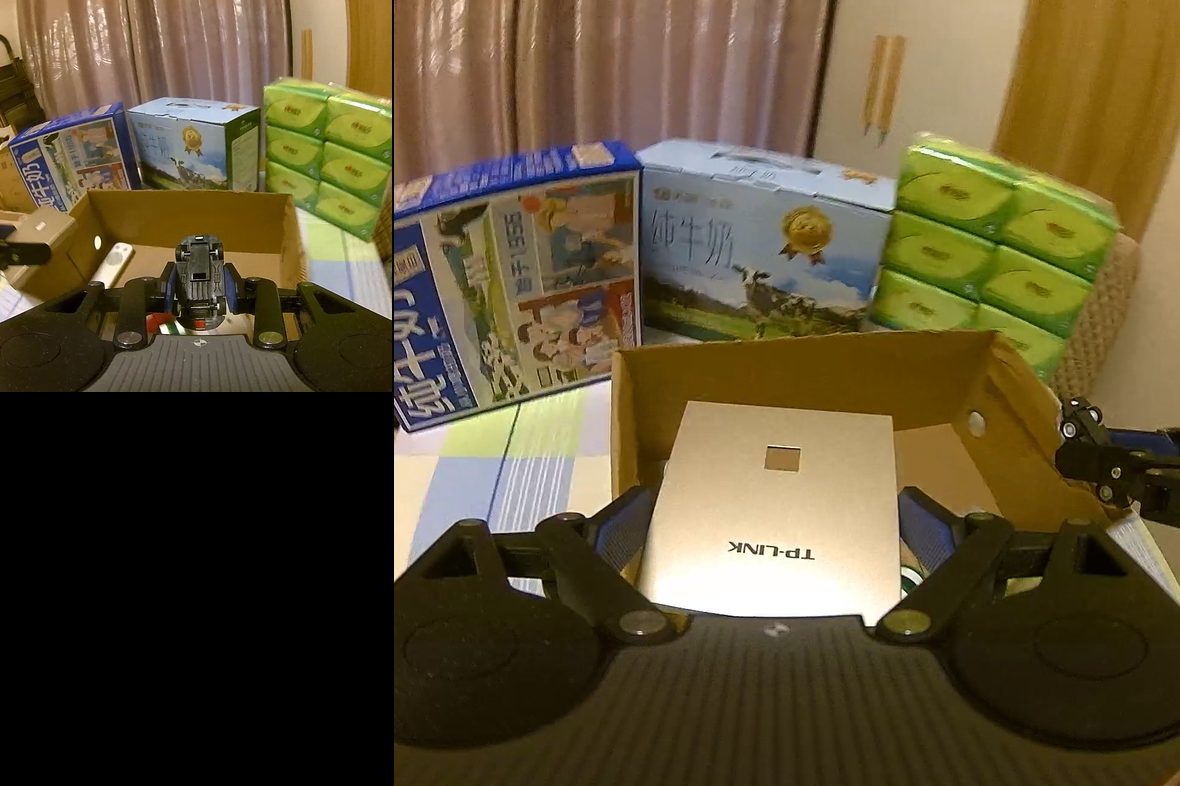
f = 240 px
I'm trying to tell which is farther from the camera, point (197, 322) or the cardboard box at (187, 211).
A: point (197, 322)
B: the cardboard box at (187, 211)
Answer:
B
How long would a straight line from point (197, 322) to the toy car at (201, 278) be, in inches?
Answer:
0.9 inches
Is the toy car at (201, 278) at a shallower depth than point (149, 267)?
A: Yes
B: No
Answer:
A
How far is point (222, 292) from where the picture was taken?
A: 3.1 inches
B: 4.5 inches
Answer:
B
